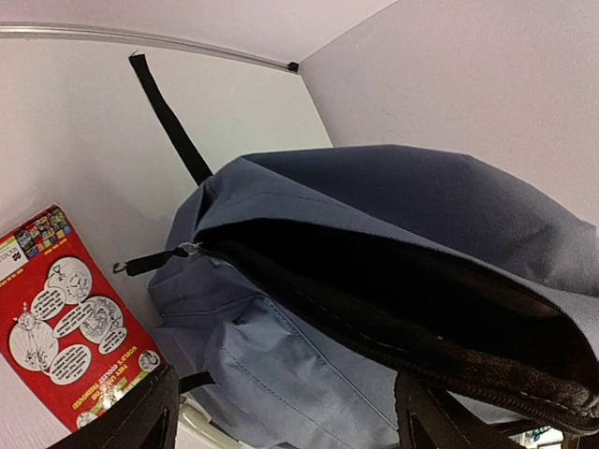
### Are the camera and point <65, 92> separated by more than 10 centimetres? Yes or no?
yes

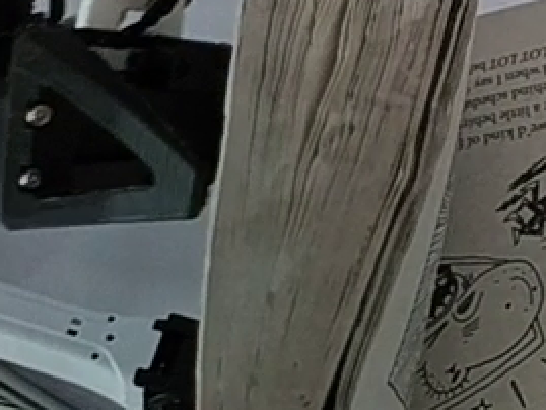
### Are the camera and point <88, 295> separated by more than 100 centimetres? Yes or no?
no

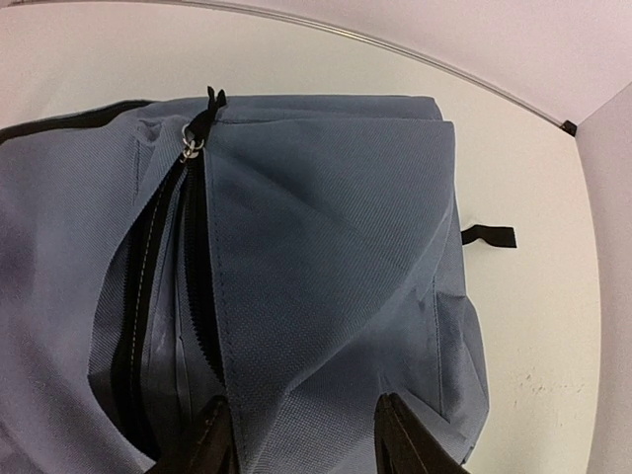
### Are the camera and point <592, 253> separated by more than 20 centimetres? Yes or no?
yes

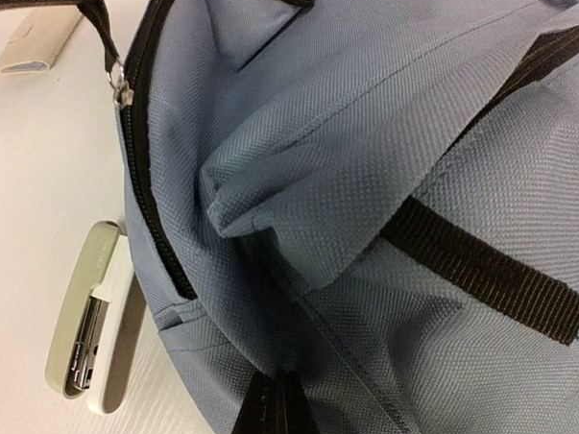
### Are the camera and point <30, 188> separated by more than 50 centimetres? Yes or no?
no

